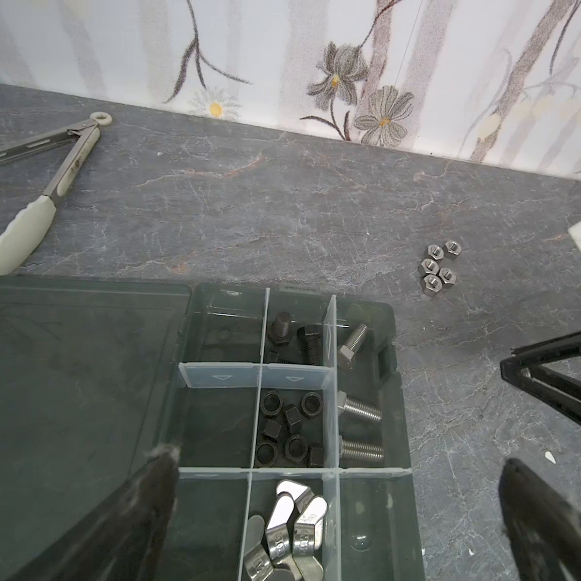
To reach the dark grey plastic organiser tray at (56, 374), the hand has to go left.
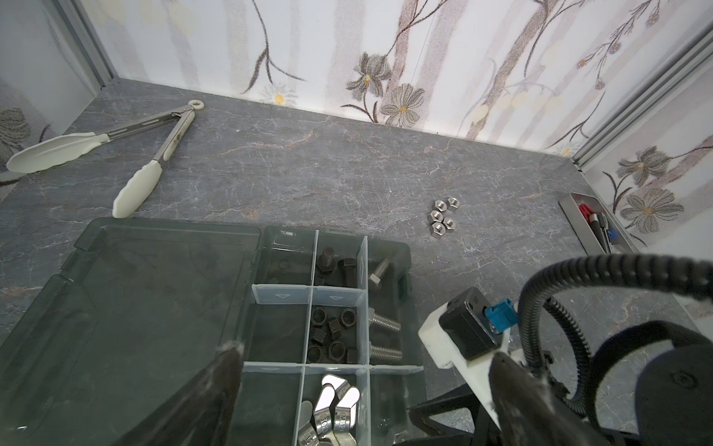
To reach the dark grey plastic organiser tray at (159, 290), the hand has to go left.
